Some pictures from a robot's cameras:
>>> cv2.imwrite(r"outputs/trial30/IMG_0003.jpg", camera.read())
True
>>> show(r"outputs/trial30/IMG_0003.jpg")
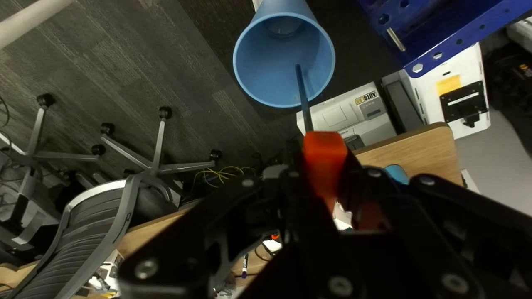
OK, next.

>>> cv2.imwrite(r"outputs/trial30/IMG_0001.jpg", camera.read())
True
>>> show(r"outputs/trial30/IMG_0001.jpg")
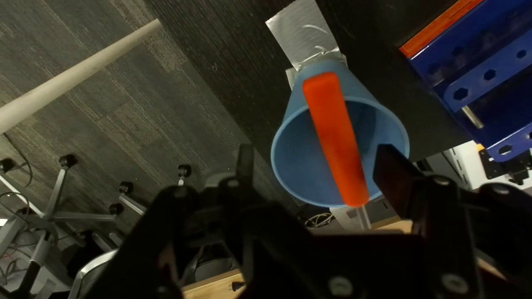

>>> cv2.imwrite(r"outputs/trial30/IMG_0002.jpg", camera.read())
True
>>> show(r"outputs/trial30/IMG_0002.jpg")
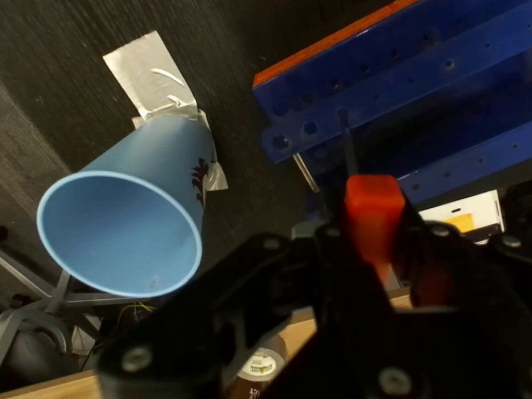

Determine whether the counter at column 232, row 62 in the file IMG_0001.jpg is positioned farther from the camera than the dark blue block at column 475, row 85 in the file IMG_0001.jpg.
Yes.
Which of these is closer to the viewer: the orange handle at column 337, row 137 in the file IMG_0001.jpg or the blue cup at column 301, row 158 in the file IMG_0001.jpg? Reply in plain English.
It's the orange handle.
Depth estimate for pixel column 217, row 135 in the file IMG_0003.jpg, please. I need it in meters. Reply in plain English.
That's 1.66 metres.
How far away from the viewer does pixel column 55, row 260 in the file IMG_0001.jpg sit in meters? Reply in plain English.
1.57 metres or so.
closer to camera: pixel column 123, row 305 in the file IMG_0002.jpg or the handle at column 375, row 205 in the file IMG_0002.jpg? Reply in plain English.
It looks like the handle at column 375, row 205 in the file IMG_0002.jpg is nearer.
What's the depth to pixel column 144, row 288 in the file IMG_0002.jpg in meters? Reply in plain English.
That's 0.24 metres.
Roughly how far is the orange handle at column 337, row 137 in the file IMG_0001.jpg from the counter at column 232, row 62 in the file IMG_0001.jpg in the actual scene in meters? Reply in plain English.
Roughly 0.17 metres in a straight line.
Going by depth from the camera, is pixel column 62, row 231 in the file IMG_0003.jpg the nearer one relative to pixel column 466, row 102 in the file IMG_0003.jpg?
No.
